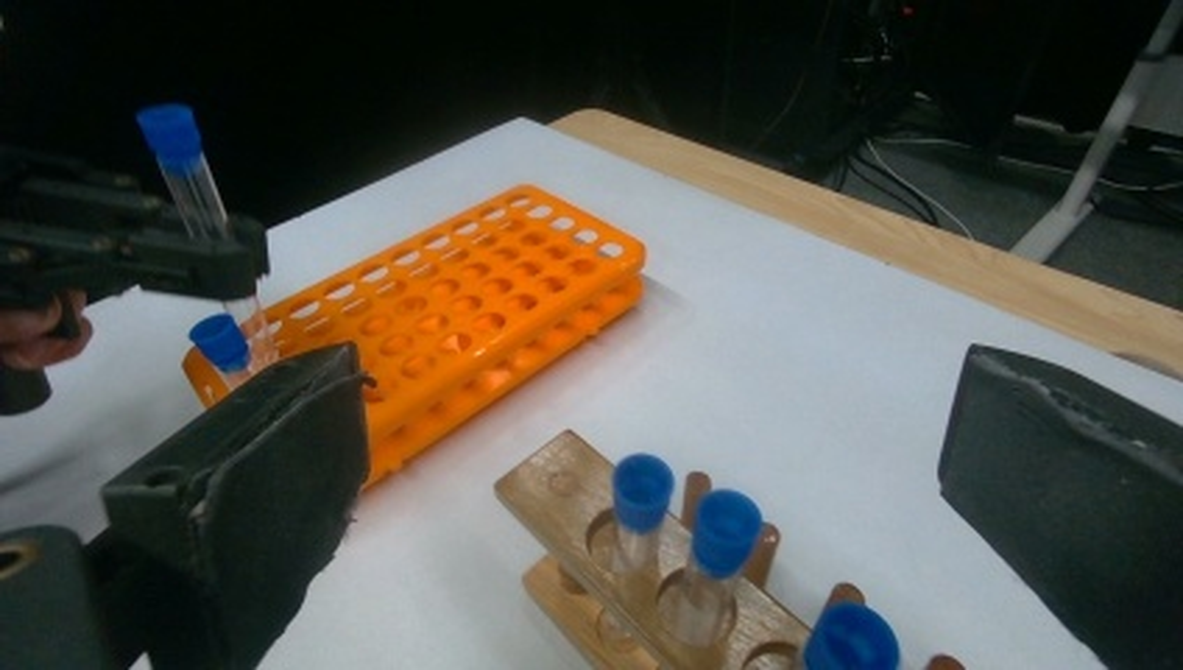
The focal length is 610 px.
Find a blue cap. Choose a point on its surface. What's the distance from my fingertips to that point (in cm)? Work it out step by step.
Where the fingertips would meet: at (638, 369), depth ≈ 11.2 cm
Blue cap: at (852, 643), depth ≈ 12.5 cm
Ahead = object depth − fingertip depth = 12.5 − 11.2 = 1.3 cm
Right of the fingertips ≈ 4.6 cm
Down from the fingertips ≈ 5.8 cm
Distance = √(ahead² + right² + down²) = √(1.3² + 4.6² + 5.8²) = 7.5 cm
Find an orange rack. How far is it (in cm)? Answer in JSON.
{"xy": [467, 305], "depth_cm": 34.4}
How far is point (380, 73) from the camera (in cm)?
118.6
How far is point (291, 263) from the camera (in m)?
0.467
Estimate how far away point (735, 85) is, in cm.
155.1
